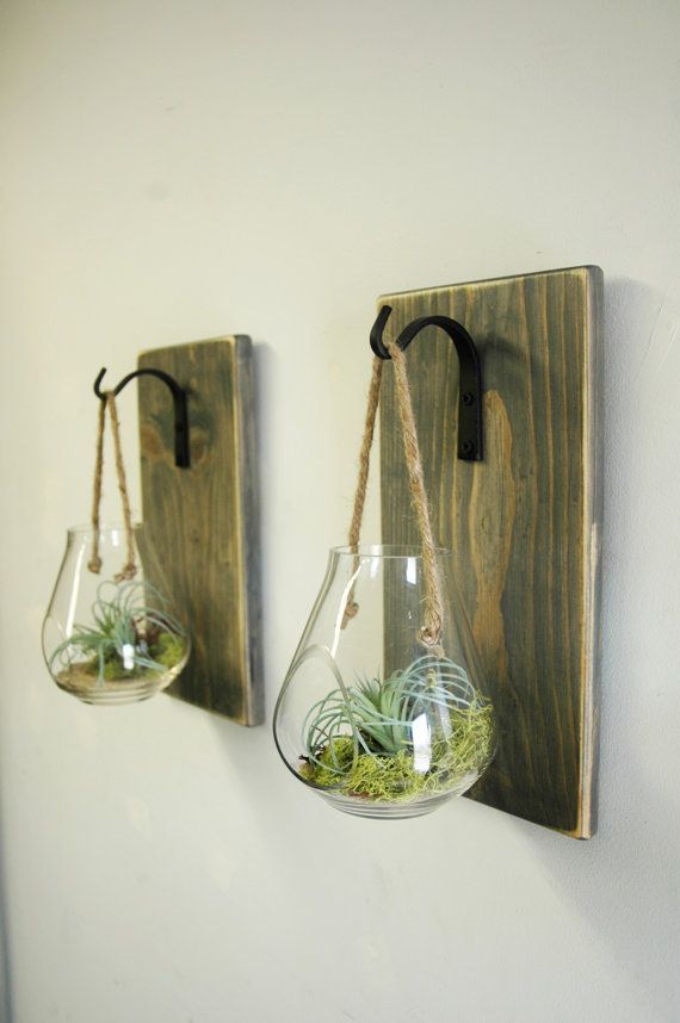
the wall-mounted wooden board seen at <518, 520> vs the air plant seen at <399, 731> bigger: wall-mounted wooden board
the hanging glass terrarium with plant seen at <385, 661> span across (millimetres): 104
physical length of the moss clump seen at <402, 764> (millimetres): 104
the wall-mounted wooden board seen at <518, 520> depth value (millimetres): 776
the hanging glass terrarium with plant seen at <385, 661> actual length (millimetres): 277
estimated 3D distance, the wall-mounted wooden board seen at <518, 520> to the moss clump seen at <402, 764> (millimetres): 160
